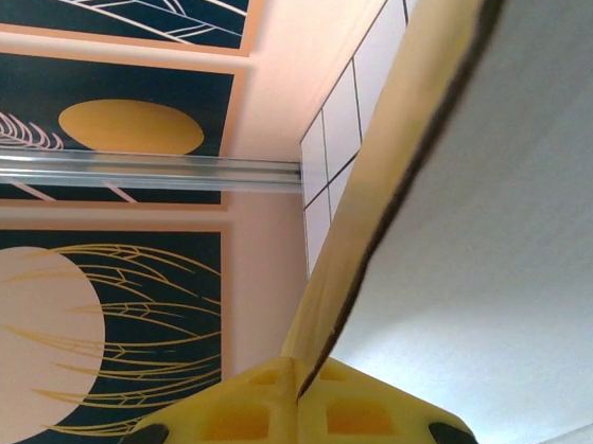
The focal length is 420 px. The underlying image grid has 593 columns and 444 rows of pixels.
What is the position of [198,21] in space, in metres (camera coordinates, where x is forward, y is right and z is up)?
(0.364, -0.085, 0.175)

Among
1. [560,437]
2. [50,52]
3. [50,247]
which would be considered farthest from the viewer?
[50,247]

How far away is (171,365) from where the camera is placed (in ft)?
1.924

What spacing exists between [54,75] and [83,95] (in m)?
0.040

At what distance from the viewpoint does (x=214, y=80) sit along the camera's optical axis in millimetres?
449

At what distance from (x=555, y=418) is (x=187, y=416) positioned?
0.175 meters

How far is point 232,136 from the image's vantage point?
1.896 feet

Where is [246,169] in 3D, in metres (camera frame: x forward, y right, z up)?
(0.660, -0.079, 0.083)

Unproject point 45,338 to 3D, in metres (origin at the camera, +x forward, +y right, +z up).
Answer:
(0.558, -0.344, -0.159)

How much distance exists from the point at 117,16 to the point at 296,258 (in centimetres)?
41.7

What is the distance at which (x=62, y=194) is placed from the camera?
608mm

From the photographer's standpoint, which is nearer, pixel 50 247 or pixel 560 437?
pixel 560 437

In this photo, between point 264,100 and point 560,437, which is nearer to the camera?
point 560,437

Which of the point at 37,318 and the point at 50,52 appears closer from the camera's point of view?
the point at 50,52

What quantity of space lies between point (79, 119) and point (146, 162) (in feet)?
0.413

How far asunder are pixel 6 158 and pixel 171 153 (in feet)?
0.738

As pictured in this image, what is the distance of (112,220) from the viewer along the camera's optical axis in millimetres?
617

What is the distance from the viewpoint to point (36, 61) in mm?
400

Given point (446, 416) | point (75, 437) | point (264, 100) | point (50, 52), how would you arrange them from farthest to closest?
point (75, 437) > point (264, 100) > point (50, 52) > point (446, 416)

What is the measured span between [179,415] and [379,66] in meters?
0.349

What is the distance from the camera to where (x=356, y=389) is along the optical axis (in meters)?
0.074

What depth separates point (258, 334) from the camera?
62.1 cm

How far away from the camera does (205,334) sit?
0.607 metres
